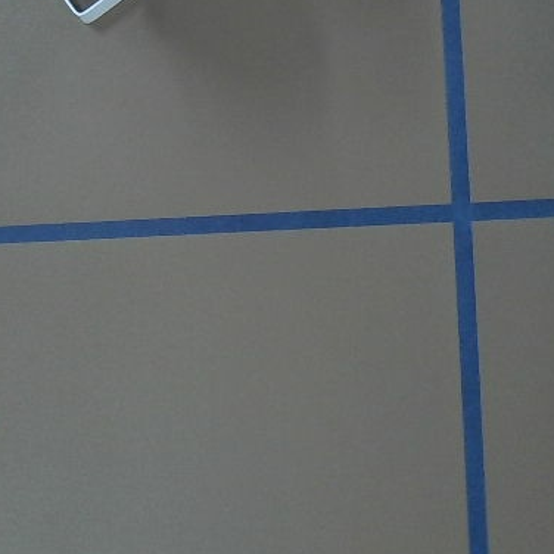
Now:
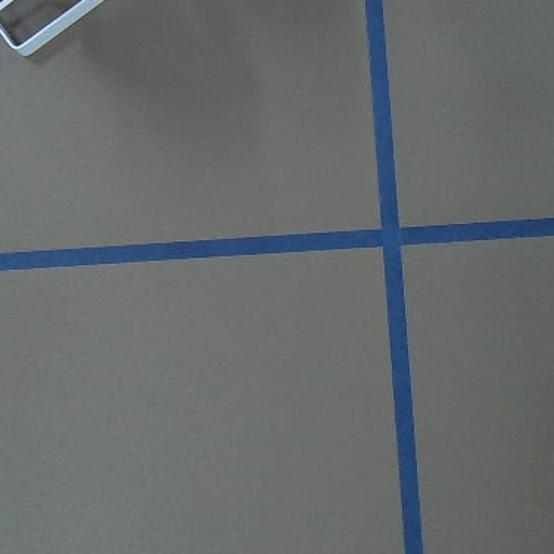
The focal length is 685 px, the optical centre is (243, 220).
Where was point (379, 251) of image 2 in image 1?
[449, 227]
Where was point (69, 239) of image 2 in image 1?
[130, 209]
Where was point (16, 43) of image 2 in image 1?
[79, 9]
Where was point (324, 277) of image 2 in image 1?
[391, 253]
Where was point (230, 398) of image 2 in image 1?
[292, 374]
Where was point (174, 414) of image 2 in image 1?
[234, 389]
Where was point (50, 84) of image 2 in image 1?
[113, 52]
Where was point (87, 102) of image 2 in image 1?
[150, 70]
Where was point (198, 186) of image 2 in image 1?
[262, 157]
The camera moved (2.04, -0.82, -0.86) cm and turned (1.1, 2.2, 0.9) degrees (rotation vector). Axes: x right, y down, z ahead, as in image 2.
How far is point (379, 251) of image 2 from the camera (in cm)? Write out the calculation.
Same point in image 1: (449, 227)
Lens distortion: small
Without the rotation = (449, 227) rotated by (-1.1, -2.2, -0.9) degrees = (421, 237)
Parallax in x = 421 - 379 = 42 px
Pixels from centre = 421 - 243 = 178 px
Depth = (focal length × move right - pixels from centre × move ahead) / parallax = (685 × 2.04 - 178 × (-0.86)) / 42 = (1397.4 - (-153.08)) / 42 = 1550.48 / 42 = 36.9 cm
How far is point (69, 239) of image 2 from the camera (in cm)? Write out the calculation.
Same point in image 1: (130, 209)
Lens distortion: small
Without the rotation = (130, 209) rotated by (-1.1, -2.2, -0.9) degrees = (103, 224)
Parallax in x = 103 - 69 = 34 px
Pixels from centre = 103 - 243 = -140 px
Depth = (focal length × move right - pixels from centre × move ahead) / parallax = (685 × 2.04 - (-140) × (-0.86)) / 34 = (1397.4 - 120.4) / 34 = 1277 / 34 = 37.6 cm
